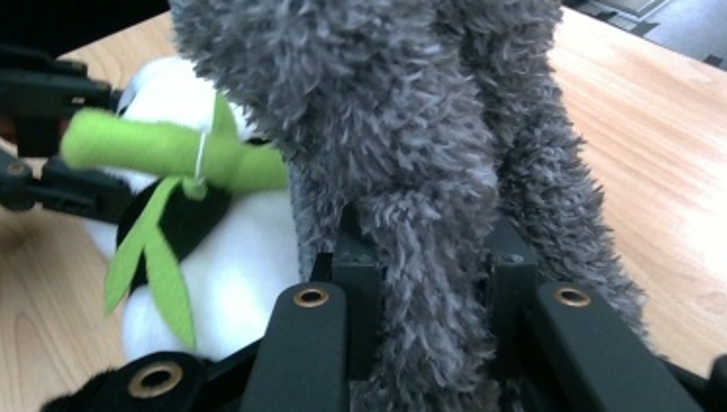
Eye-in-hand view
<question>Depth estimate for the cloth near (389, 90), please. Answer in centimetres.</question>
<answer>Approx. 8 centimetres</answer>
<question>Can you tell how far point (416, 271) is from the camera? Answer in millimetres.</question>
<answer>Approx. 75 millimetres</answer>
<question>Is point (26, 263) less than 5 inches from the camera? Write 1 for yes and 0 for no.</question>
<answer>0</answer>
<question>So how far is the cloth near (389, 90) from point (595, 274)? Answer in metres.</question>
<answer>Approx. 0.07 metres</answer>
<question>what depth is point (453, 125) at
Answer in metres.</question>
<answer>Approx. 0.08 metres</answer>
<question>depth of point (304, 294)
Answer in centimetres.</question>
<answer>Approx. 7 centimetres</answer>
